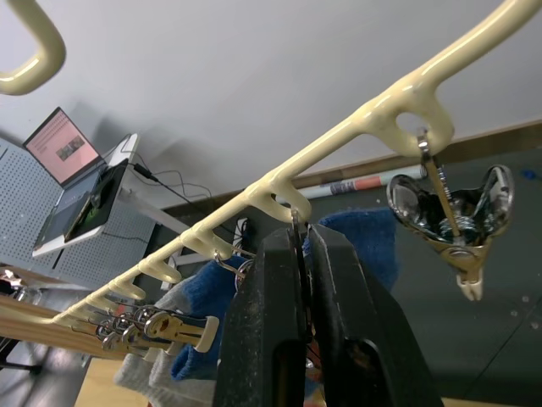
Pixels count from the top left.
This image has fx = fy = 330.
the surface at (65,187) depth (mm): 1303
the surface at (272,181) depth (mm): 104
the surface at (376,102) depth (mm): 85
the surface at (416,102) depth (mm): 81
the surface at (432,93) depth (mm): 80
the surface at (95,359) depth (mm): 643
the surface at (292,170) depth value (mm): 101
